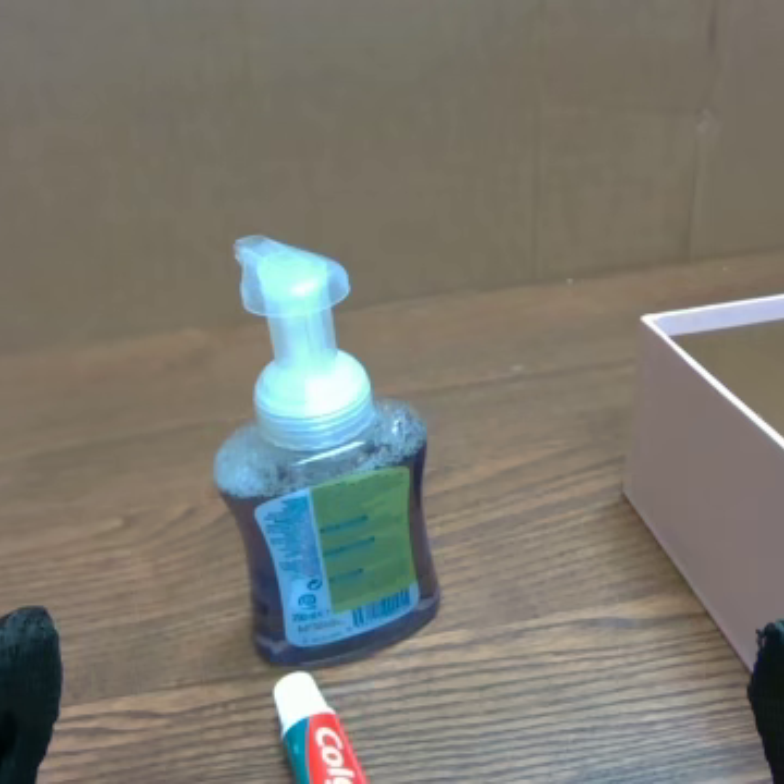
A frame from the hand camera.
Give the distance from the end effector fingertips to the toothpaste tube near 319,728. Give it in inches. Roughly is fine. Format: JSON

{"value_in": 7}

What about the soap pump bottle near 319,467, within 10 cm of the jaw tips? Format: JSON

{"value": false}

